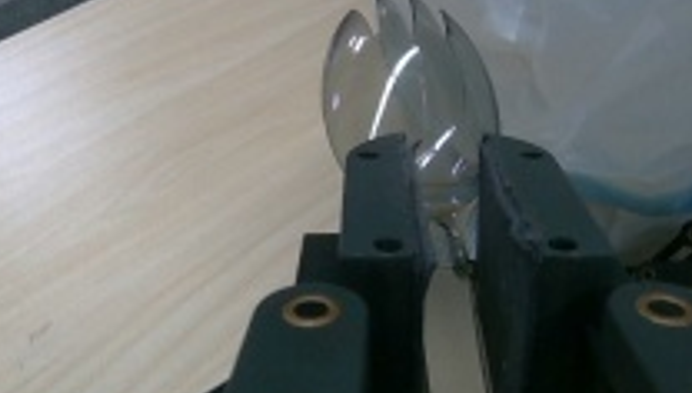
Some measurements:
Prompt: Tell which is farther away: point 104,11 or point 610,181.
Response: point 104,11

Prompt: Along the optical axis, what's the offset from point 593,134 to point 141,274?
Response: 136 mm

Prompt: Camera-to-point 68,228 range?
Response: 352 mm

Prompt: Point 277,238 — depth?
Response: 341 mm

Prompt: distance camera point 164,101
Response: 400 mm

